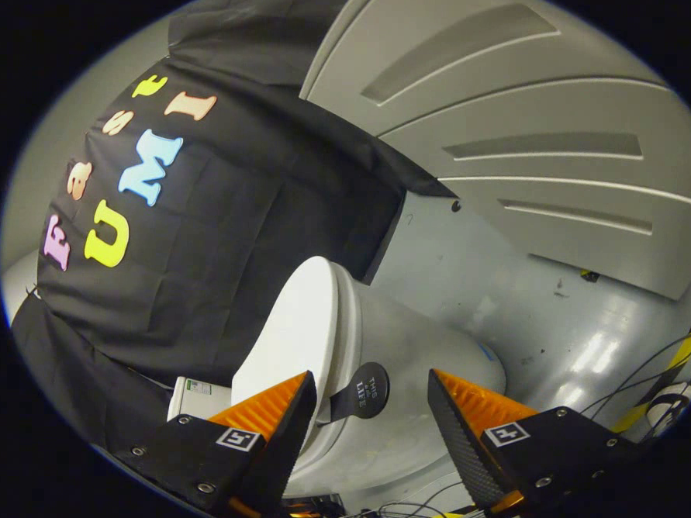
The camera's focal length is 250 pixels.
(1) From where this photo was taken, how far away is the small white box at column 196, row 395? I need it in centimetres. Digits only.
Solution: 43.4
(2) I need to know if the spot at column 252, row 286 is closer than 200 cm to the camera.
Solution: yep
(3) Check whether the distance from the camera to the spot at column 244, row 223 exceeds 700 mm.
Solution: yep
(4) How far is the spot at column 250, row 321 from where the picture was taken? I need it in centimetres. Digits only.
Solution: 105.8
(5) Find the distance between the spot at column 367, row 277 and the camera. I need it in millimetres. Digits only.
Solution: 1204
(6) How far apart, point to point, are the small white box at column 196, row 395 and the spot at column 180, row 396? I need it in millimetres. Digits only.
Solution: 45
